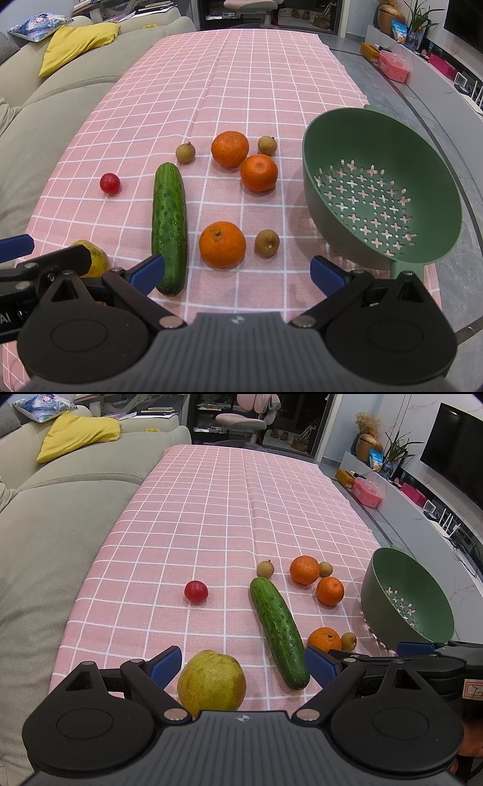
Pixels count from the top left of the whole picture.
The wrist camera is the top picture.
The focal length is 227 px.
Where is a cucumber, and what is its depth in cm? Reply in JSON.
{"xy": [169, 226], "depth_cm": 20.7}
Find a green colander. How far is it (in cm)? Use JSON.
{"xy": [383, 187], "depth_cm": 26.5}
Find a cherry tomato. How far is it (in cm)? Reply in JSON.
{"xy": [109, 182], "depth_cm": 26.0}
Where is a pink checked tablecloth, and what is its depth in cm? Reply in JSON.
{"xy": [241, 75], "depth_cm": 44.1}
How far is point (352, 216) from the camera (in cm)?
24.5
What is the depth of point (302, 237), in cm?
23.4
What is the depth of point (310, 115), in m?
0.353
